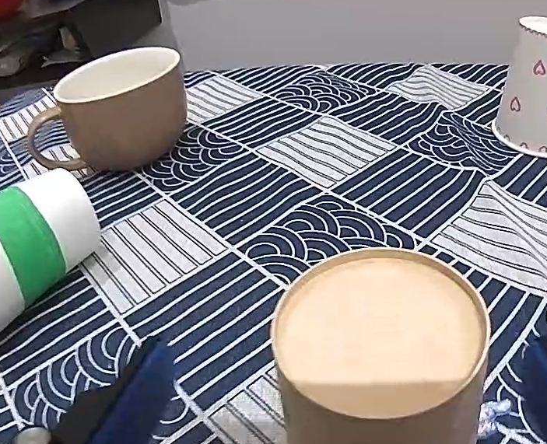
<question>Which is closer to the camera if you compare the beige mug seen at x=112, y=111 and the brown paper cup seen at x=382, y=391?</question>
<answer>the brown paper cup</answer>
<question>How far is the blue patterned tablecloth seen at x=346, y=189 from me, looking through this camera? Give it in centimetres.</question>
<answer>29.9 centimetres</answer>
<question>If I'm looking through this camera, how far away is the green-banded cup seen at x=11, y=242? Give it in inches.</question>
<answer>8.4 inches</answer>
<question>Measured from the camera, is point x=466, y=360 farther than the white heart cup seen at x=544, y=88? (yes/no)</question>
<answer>no</answer>
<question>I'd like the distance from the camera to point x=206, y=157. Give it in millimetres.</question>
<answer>351 millimetres</answer>
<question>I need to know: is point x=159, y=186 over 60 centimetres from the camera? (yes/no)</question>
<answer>no</answer>
